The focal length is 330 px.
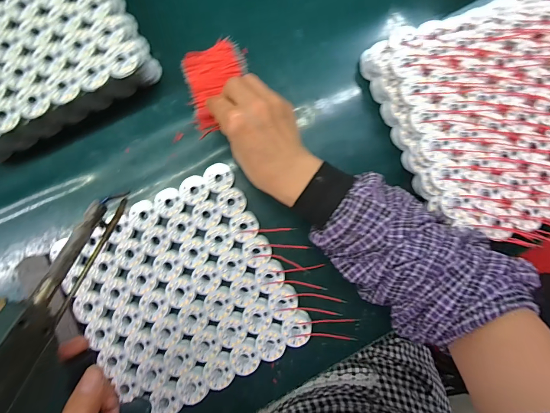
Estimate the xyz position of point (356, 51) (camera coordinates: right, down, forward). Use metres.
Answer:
(0.096, -0.185, 0.386)

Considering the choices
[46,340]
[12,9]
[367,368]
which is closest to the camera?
[46,340]

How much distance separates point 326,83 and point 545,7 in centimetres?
23.9

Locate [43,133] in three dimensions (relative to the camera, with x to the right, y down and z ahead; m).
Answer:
(-0.252, -0.080, 0.339)

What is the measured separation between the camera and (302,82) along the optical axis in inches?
15.23

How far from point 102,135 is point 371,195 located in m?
0.30

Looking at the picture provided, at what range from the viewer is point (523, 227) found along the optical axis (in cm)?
34.2

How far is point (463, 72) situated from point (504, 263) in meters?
0.20

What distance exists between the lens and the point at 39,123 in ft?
1.04

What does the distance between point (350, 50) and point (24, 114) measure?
1.165ft

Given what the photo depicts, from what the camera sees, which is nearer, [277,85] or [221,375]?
[221,375]

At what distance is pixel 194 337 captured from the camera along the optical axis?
0.34m

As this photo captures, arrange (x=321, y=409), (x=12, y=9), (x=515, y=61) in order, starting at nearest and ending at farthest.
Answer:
(x=12, y=9) → (x=515, y=61) → (x=321, y=409)

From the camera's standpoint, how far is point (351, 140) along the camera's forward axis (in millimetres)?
398

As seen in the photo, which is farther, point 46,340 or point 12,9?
point 12,9

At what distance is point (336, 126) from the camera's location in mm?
398

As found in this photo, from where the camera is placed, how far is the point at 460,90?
1.128 ft

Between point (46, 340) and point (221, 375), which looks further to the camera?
point (221, 375)

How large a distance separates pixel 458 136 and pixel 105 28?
0.37 metres

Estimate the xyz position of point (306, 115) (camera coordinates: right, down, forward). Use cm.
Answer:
(3.8, -11.2, 39.4)

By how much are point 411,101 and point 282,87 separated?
5.65 inches

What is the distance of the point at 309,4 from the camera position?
0.39 metres

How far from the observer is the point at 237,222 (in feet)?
1.18
